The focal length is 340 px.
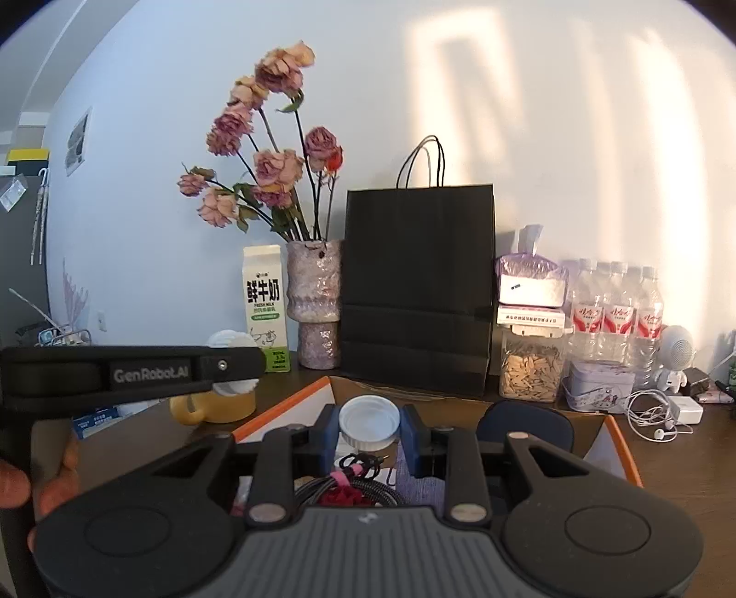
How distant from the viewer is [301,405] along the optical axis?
13.99 inches

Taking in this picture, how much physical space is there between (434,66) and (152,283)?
3.509 feet

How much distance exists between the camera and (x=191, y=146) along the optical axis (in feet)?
2.68

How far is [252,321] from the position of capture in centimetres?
59.4

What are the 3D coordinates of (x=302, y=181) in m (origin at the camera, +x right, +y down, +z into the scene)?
(-0.126, -0.285, 0.597)

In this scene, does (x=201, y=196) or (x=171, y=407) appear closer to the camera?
(x=171, y=407)

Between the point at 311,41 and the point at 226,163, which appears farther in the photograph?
the point at 226,163

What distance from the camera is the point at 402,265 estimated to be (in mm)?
540

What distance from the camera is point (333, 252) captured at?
1.920 ft

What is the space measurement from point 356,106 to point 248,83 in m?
0.25

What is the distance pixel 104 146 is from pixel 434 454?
1.82 metres

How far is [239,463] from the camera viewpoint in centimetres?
8.7

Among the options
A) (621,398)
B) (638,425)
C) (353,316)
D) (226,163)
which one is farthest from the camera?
(226,163)

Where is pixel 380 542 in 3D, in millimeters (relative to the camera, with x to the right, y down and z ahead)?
(2, 35, 49)

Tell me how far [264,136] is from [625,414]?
3.028 feet

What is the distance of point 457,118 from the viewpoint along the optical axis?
541 mm

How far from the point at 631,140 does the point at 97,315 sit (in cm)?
200.6

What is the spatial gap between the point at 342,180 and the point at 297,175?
174 mm

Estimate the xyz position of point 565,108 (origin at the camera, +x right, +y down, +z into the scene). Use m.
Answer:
(0.362, -0.414, 0.455)

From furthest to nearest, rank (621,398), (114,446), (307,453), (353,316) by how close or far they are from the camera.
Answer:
(353,316)
(621,398)
(114,446)
(307,453)

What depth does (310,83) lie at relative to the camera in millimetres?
632

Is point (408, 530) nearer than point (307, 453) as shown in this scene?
Yes

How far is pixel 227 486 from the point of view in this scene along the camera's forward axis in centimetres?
7.5
